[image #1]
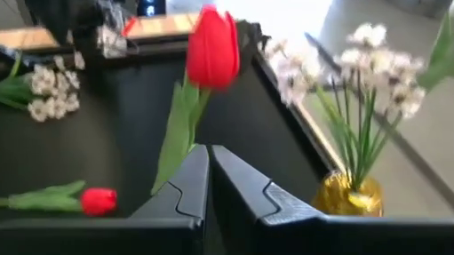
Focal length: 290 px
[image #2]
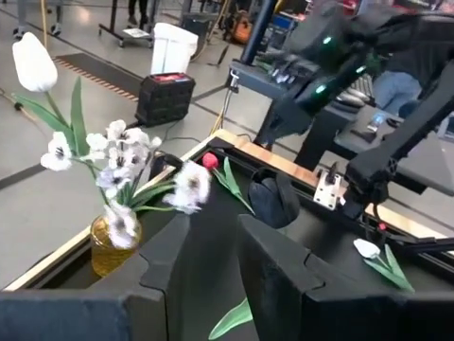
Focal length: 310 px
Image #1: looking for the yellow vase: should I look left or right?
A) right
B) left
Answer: A)
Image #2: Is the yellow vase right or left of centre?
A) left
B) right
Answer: A)
